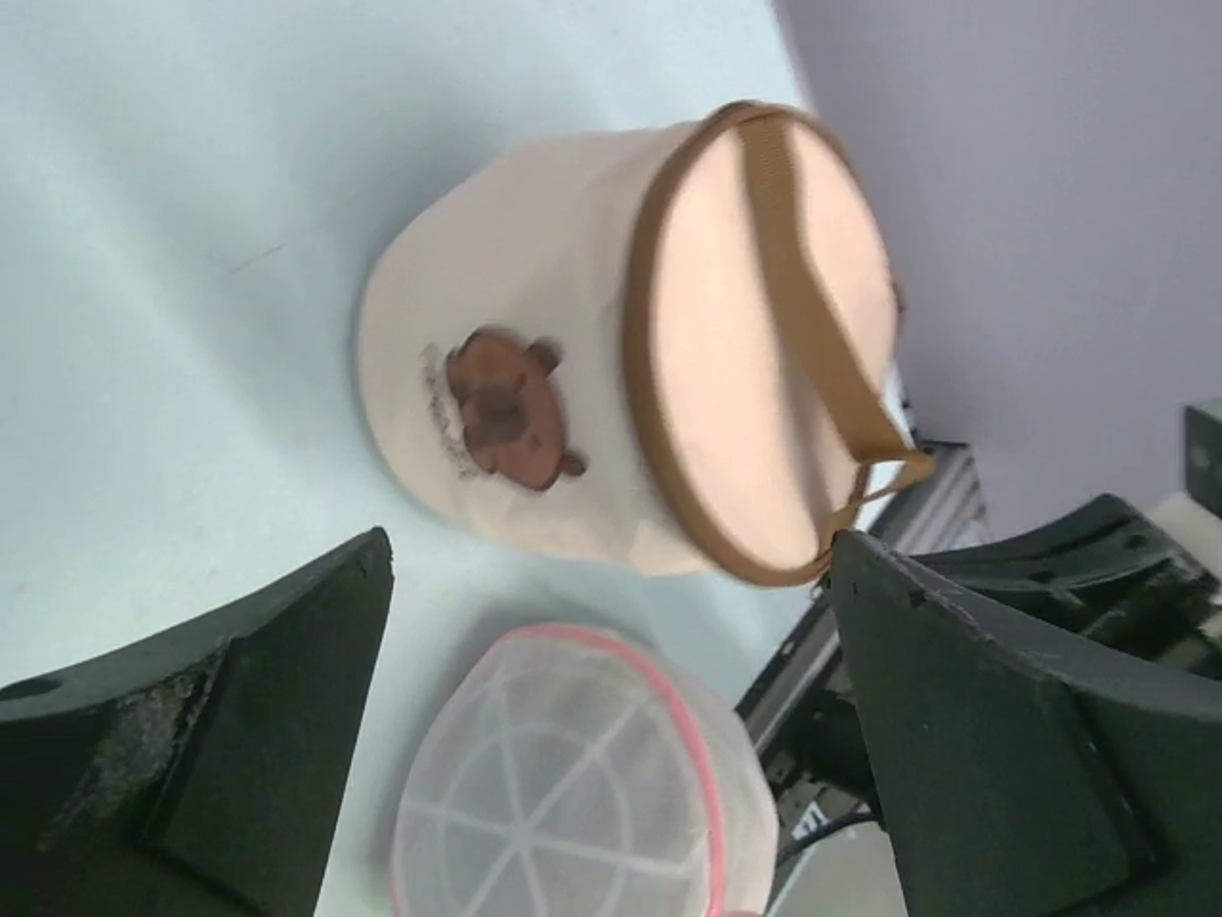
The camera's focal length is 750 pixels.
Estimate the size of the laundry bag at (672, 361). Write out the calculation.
True size: about 22.5 cm
Endpoints: (370, 419), (899, 318)
Size in pixels = sqrt((899 - 370)^2 + (419 - 318)^2) = 539 px
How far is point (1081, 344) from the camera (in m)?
0.58
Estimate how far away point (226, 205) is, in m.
0.29
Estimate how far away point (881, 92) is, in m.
0.56
